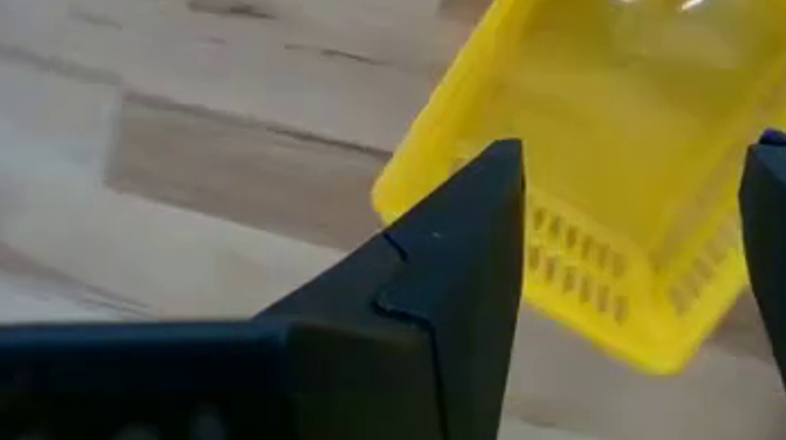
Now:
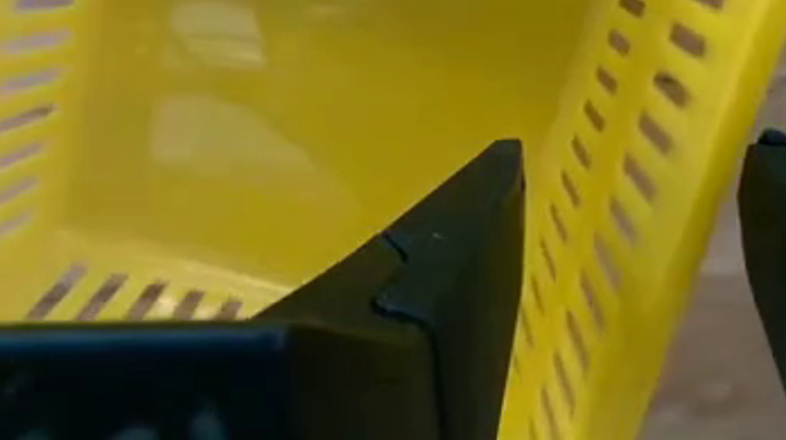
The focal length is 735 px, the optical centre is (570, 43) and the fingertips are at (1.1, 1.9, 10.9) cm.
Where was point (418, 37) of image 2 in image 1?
[654, 95]
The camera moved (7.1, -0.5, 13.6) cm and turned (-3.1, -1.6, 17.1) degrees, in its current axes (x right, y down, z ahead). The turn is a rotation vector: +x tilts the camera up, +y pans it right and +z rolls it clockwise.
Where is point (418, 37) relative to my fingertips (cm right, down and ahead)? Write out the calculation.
Same point in image 1: (654, 95)
Lens distortion: small
Corrected for the turn = (654, 95) rotated by (3.1, 1.6, -17.1) degrees = (680, 26)
Shift in x = 680 - 418 = 262 px
Pixels from centre = 680 - 570 = 110 px
Depth = (focal length * move right - pixels from centre * move ahead) / shift = (735 * 7.1 - 110 * 13.6) / 262 = (5218.5 - 1496) / 262 = 3722.5 / 262 = 14.2 cm
Right of the camera = (x - centre x) * depth / focal length = (418 - 570) * 14.2 / 735 = -2.9 cm
Down from the camera = (y - centre y) * depth / focal length = (37 - 43) * 14.2 / 735 = -0.1 cm
Offset = (right, down, depth) - fingertips = (-2.9, -0.1, 14.2) - (1.1, 1.9, 10.9) = (-4.0, -2.0, 3.3) cm
Between the fingers? no
